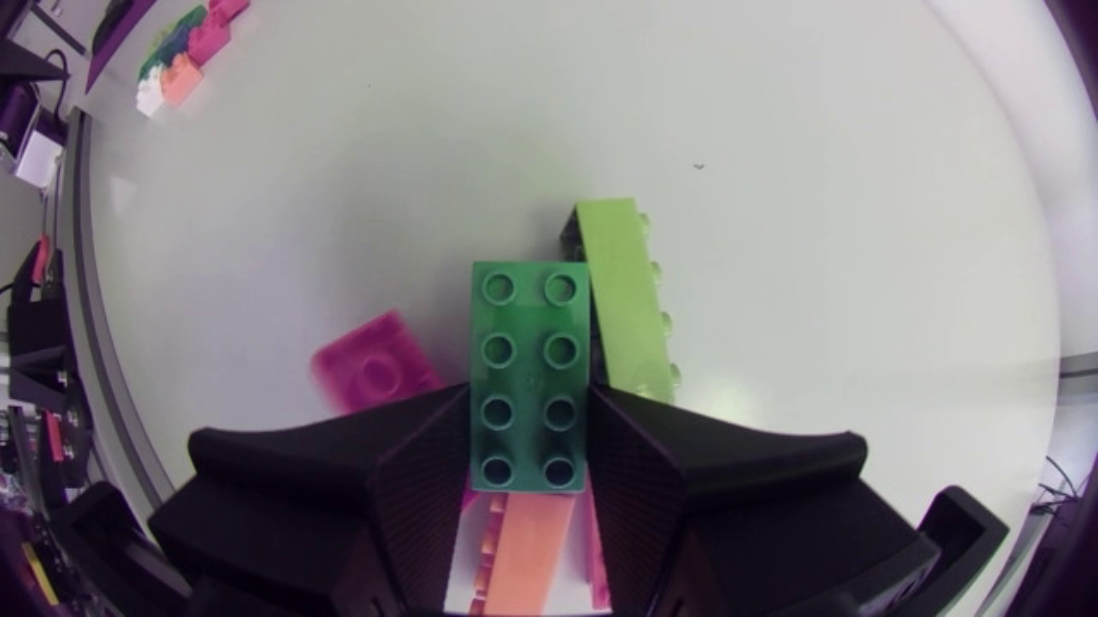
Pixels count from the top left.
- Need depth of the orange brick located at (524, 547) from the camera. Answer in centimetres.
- approx. 9.8 cm
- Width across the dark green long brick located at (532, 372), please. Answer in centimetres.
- approx. 3.2 cm
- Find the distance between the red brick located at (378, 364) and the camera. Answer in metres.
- approx. 0.118 m
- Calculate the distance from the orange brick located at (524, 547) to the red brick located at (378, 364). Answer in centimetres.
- approx. 7.4 cm
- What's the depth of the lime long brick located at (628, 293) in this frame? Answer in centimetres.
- approx. 10.7 cm
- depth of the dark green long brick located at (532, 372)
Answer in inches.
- approx. 4.0 in
